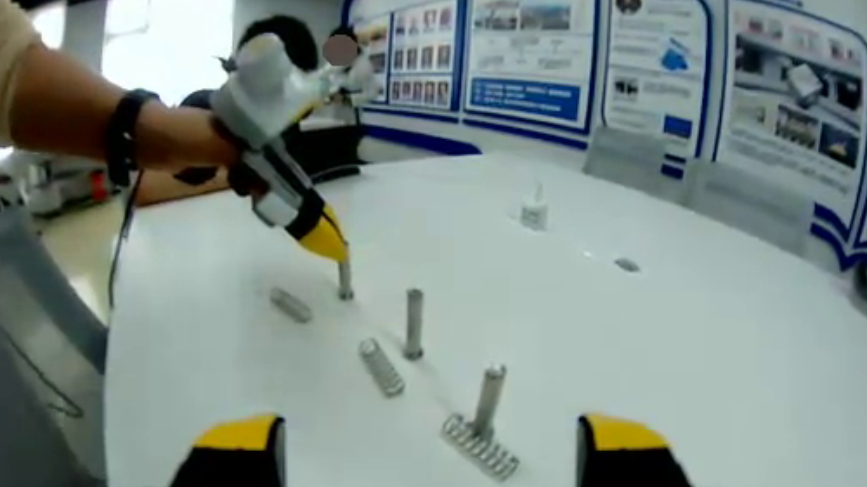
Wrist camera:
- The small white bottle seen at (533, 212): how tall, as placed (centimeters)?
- approx. 4.3 centimeters
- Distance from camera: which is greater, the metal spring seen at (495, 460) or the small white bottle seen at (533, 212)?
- the small white bottle
